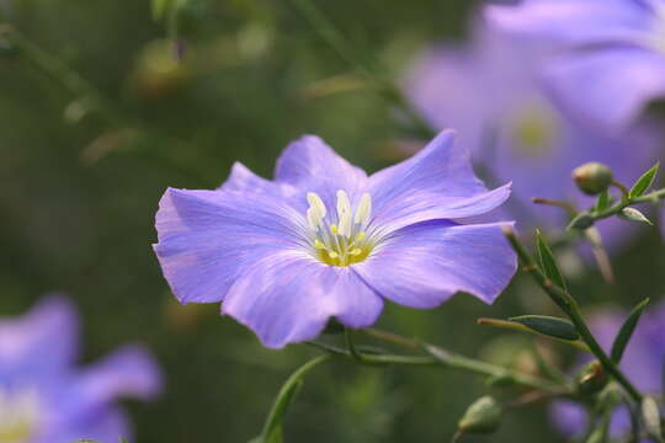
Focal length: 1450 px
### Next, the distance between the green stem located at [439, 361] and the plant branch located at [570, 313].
2 centimeters.

